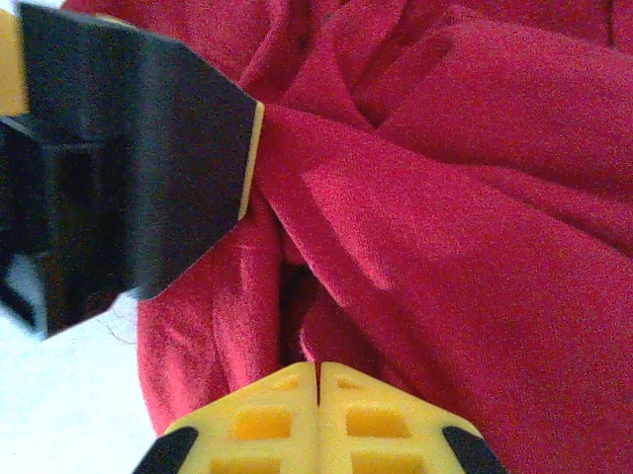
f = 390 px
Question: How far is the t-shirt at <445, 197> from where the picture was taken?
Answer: 98 millimeters.

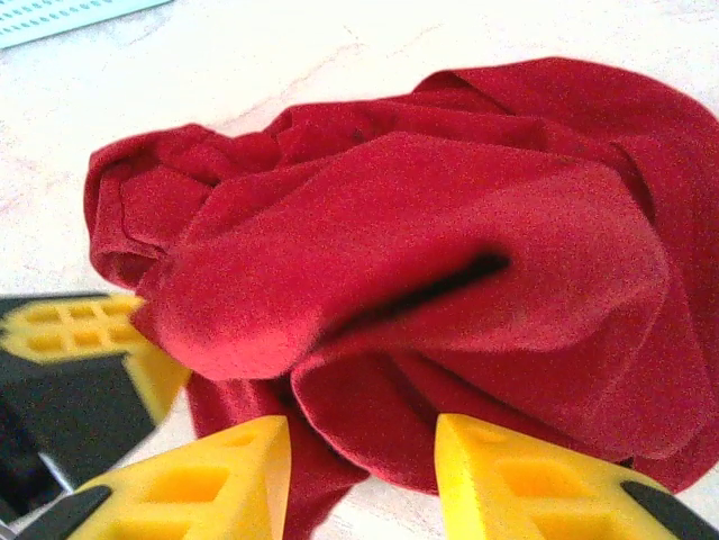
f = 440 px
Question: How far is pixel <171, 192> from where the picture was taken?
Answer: 260 millimeters.

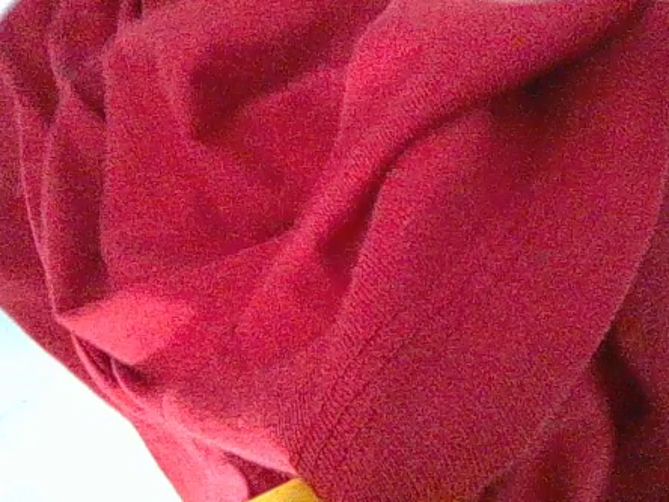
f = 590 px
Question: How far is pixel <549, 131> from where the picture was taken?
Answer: 105 millimeters.

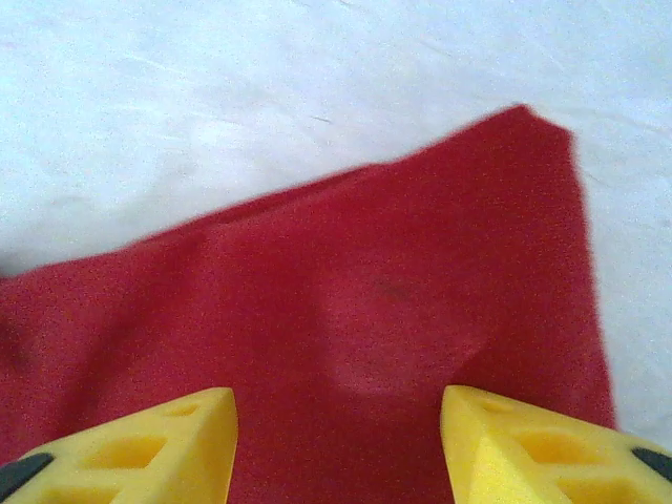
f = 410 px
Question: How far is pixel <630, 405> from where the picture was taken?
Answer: 123 millimeters.

